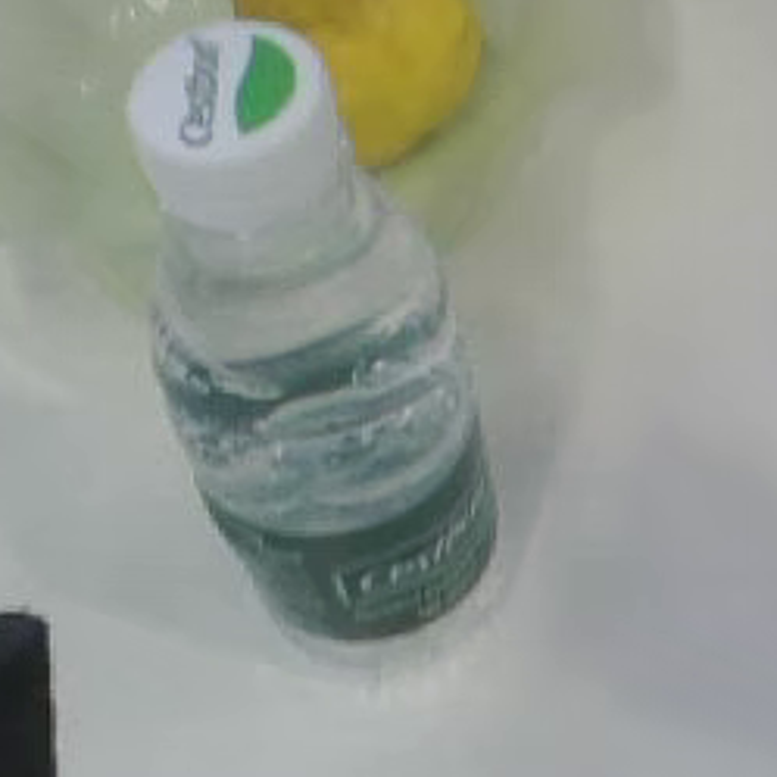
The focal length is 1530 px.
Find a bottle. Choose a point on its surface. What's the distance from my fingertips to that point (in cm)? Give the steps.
Where the fingertips would meet: pixel (436, 716), depth ≈ 12.0 cm
Bottle: pixel (313, 372), depth ≈ 26.4 cm
Forward = object depth - fingertip depth = 26.4 - 12.0 = 14.4 cm
Right of the fingertips ≈ -1.9 cm
Down from the fingertips ≈ -2.1 cm
Distance = √(forward² + right² + down²) = √(14.4² + (-1.9)² + (-2.1)²) = 14.7 cm
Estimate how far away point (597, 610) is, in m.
0.369
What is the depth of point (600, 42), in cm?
41.1
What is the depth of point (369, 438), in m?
0.278
